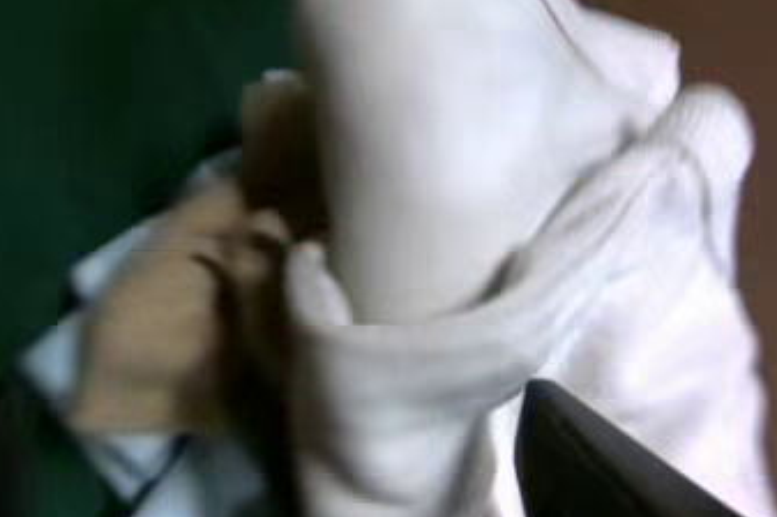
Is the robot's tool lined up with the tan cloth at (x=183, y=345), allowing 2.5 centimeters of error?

yep

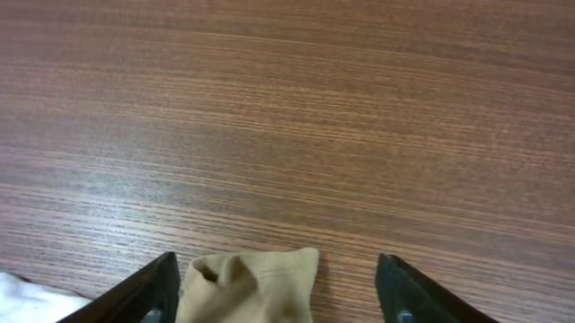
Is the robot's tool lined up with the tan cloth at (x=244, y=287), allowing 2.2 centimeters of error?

nope

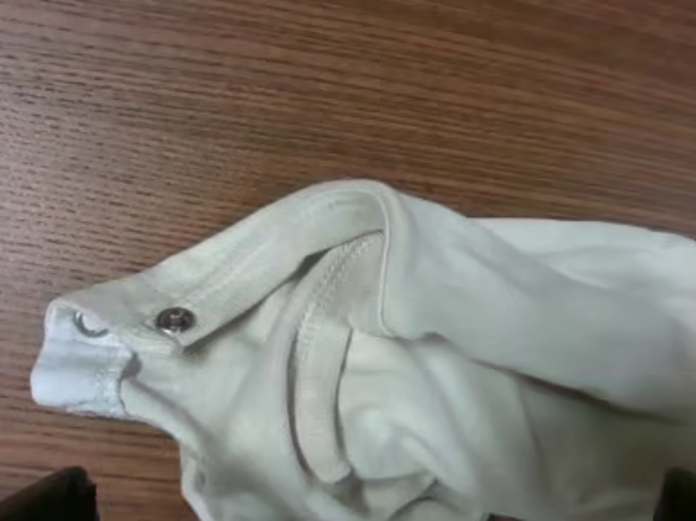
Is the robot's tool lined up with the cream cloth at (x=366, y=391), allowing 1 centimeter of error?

nope

